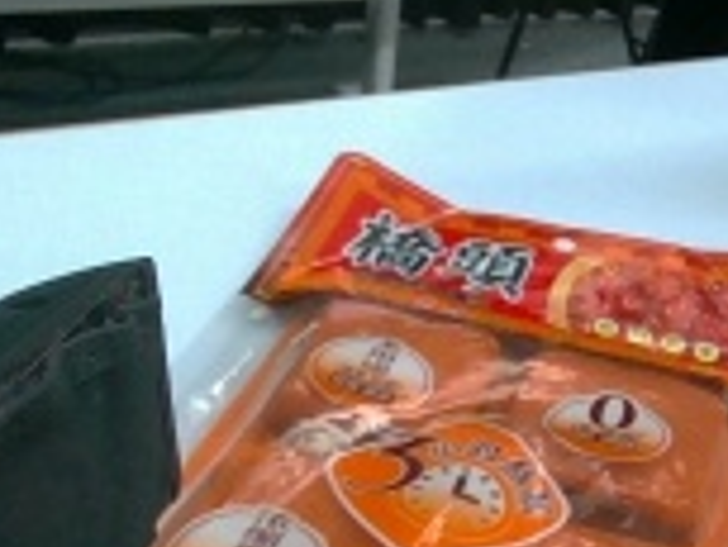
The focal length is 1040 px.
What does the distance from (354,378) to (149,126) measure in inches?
8.78

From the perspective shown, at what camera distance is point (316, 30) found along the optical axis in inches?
96.98

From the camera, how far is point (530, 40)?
2.568 metres

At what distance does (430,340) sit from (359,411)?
0.043m

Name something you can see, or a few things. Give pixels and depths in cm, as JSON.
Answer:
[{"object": "orange snack pack", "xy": [454, 544], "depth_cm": 23.4}]

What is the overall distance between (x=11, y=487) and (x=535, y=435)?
0.214m

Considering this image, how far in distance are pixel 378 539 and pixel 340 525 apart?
1.0 centimetres

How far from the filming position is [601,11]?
9.012 feet

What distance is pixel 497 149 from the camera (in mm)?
485

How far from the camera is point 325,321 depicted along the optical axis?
321 mm

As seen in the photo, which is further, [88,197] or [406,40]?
[406,40]

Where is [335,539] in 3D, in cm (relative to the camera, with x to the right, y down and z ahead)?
(-0.5, 5.9, 23.6)

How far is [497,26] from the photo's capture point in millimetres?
2648

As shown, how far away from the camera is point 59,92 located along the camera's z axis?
204.7 centimetres

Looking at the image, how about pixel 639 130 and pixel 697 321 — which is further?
pixel 639 130

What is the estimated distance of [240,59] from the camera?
2.284 meters

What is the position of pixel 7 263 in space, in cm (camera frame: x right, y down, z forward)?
(-11.5, -0.3, 37.2)

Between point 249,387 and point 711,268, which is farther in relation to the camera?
point 711,268
